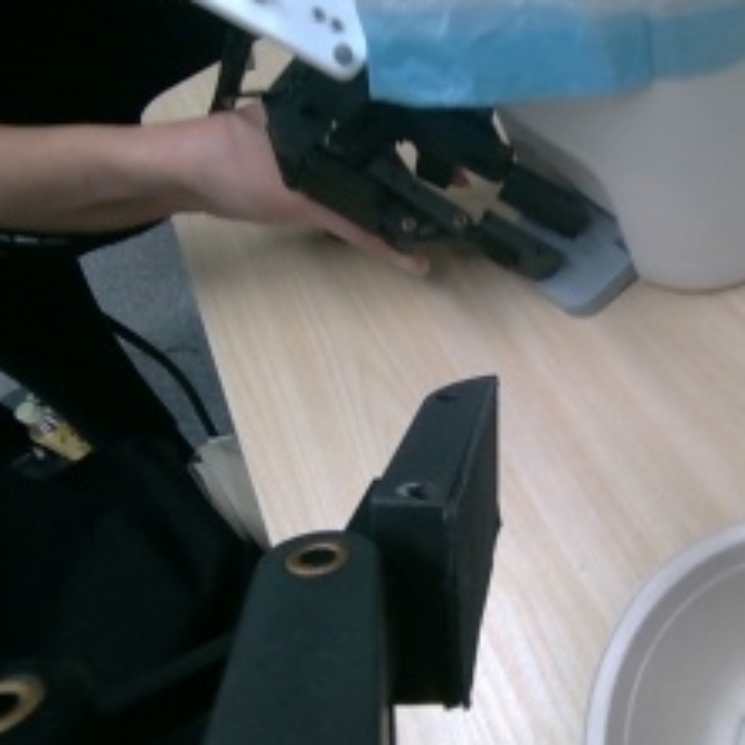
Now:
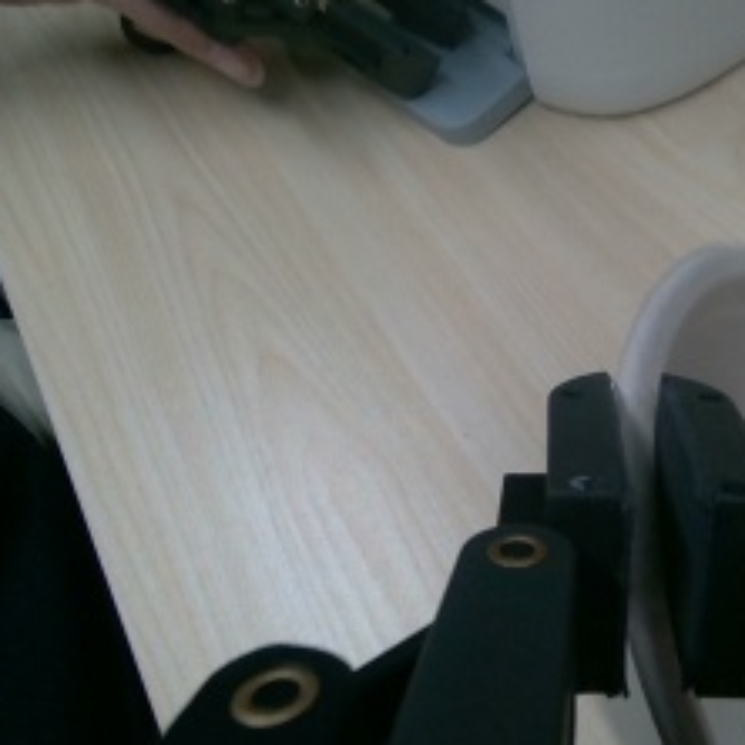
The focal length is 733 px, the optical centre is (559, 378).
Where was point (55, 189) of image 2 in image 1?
[272, 354]
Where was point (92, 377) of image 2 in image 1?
[299, 507]
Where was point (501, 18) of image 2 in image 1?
[612, 217]
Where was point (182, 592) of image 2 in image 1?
hidden
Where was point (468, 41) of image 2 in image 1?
[586, 232]
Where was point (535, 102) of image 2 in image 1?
[639, 280]
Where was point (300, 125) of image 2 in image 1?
[453, 300]
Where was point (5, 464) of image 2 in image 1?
[225, 566]
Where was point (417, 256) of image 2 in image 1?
[544, 413]
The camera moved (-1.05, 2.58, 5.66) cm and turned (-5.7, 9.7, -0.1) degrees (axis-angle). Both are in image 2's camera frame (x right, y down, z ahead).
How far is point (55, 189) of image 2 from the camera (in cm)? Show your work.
Same point in image 1: (272, 354)
Lens distortion: small
With the camera's turn undone = (272, 354) rotated by (5.7, -9.7, 0.1) degrees = (114, 274)
Parallax in y = 274 - 189 = 85 px
Pixels from centre = 274 - 378 = -104 px
Depth = (focal length * move down - pixels from centre * move ahead) / parallax = (733 * 2.58 - (-104) * 5.66) / 85 = (1891.14 - (-588.64)) / 85 = 2479.78 / 85 = 29.2 cm
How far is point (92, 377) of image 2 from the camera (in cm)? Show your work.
Same point in image 1: (299, 507)
Lens distortion: small
With the camera's turn undone = (299, 507) rotated by (5.7, -9.7, 0.1) degrees = (153, 439)
Parallax in y = 439 - 377 = 62 px
Pixels from centre = 439 - 378 = 61 px
Depth = (focal length * move down - pixels from centre * move ahead) / parallax = (733 * 2.58 - 61 * 5.66) / 62 = (1891.14 - 345.26) / 62 = 1545.88 / 62 = 24.9 cm
